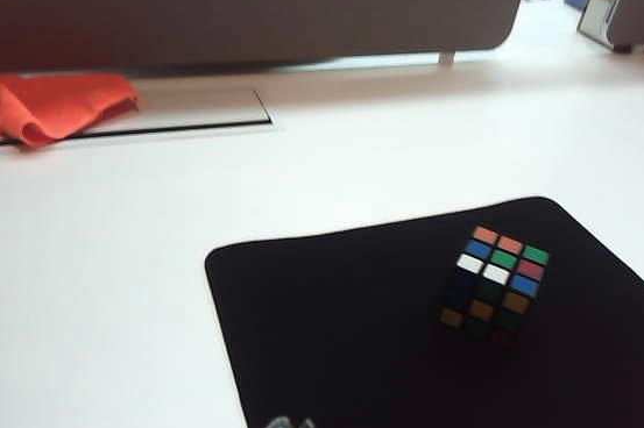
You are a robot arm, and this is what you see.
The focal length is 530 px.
### What width must the gripper clear to close on the cube at pixel x=499, y=271 (metres)? Answer in JSON.
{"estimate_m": 0.055}

### What's the depth to the cube at pixel x=499, y=271 (metres)? Answer in JSON.
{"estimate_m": 0.376}

### How long is the cube at pixel x=499, y=271 please (metres)? Answer in JSON.
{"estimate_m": 0.082}

